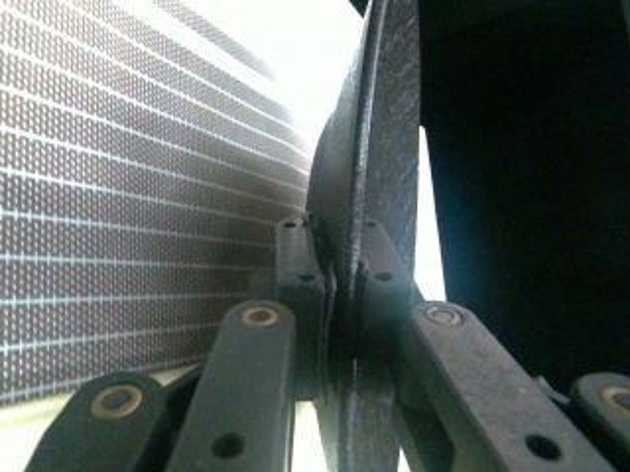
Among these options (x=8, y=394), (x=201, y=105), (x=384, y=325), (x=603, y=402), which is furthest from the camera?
(x=201, y=105)

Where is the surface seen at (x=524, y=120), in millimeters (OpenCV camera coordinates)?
(558, -308, 1181)

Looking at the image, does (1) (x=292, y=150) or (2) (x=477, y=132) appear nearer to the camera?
(1) (x=292, y=150)

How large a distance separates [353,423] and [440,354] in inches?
1.22

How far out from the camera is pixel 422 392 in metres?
0.070

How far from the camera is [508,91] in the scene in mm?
1215

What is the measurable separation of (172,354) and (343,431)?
0.322 feet

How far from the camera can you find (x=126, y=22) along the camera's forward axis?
163mm

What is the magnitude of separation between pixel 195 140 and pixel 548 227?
1132mm

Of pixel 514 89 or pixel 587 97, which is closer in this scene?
pixel 587 97

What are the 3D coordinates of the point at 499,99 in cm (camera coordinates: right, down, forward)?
(51.0, -38.1, 122.5)

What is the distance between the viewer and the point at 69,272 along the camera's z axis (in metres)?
0.129

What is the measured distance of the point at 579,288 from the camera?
1077mm

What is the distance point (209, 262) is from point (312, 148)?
13.2 centimetres

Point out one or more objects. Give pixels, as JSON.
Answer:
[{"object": "plate", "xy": [375, 148]}]

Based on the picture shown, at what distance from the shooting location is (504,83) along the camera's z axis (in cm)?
122.4

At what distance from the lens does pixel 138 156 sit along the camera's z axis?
15.9cm

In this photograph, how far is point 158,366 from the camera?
15.4 cm
